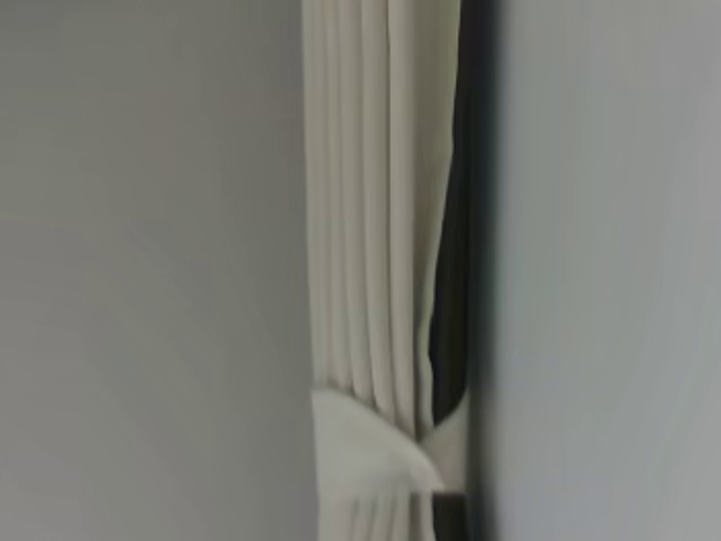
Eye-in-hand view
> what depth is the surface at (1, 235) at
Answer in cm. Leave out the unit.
144.7
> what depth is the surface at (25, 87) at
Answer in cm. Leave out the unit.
144.4
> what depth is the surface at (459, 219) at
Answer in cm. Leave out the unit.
118.1
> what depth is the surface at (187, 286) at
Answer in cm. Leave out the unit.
146.8
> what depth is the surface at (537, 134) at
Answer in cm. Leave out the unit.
101.5
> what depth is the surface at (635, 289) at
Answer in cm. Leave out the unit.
82.7
